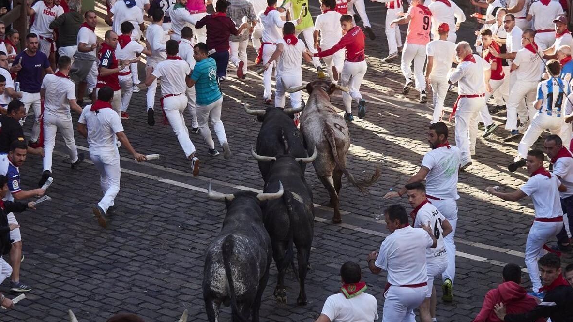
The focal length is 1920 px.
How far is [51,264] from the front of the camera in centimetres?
2698

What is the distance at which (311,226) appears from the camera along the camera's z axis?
83.1ft

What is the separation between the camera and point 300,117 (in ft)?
106

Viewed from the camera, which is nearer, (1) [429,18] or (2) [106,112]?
(2) [106,112]

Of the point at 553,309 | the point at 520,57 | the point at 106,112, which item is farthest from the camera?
the point at 520,57

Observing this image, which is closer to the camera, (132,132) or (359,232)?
(359,232)

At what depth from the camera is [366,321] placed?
1908 centimetres

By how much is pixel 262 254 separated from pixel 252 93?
19.4 meters

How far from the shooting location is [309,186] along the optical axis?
28.0 metres

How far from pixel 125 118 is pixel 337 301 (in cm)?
1986

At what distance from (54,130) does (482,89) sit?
7478mm

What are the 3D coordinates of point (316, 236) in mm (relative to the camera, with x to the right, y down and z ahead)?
(451, 1147, 29117)

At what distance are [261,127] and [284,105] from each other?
8.66 meters

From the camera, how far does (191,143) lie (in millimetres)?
34346

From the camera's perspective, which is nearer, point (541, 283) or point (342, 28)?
point (541, 283)

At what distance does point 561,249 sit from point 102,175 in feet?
23.7

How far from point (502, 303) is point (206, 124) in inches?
614

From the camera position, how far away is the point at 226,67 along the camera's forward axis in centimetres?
4052

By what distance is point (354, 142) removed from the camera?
1445 inches

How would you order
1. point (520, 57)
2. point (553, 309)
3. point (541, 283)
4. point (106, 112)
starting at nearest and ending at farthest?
point (553, 309) → point (541, 283) → point (106, 112) → point (520, 57)

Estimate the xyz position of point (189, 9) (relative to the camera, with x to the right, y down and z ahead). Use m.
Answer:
(-2.19, -3.43, 43.68)

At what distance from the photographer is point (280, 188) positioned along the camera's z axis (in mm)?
24982

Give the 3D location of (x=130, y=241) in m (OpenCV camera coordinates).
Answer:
(-2.32, 1.20, 28.52)
